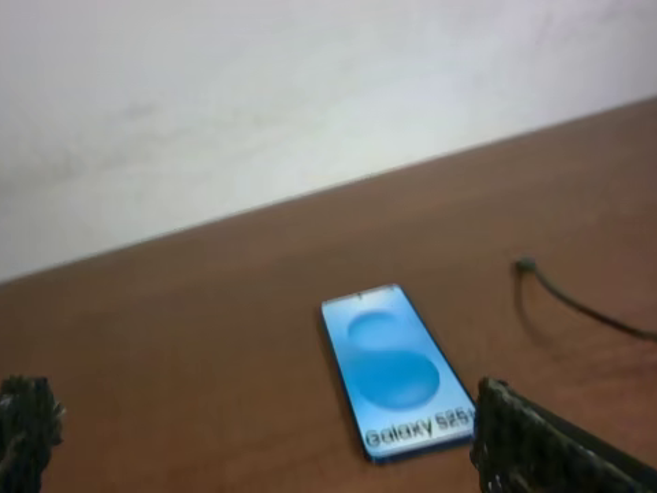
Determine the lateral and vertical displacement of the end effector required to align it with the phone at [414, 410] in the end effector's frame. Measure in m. 0.09 meters to the right, 0.15 meters down.
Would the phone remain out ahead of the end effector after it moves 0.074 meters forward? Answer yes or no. Yes.
